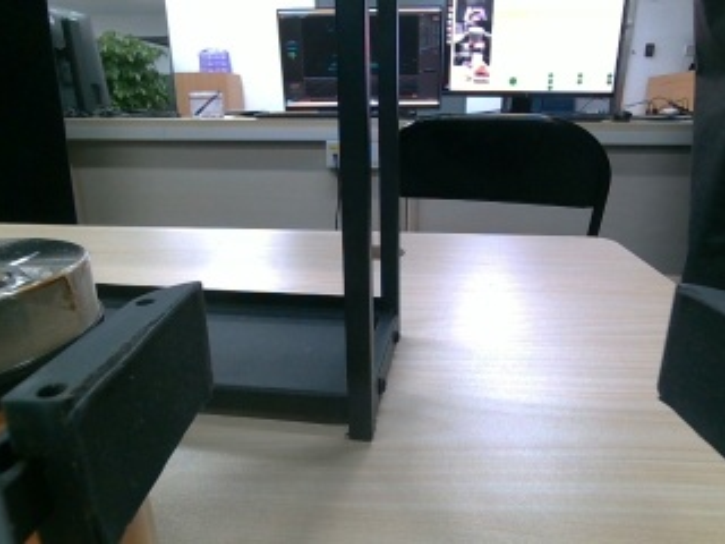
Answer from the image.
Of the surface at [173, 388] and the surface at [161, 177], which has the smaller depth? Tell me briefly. The surface at [173, 388].
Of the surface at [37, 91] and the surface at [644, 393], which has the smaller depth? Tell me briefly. The surface at [644, 393].
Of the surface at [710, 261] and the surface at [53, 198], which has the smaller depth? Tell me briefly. The surface at [710, 261].
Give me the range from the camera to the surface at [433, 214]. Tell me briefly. It's 5.4 feet away.
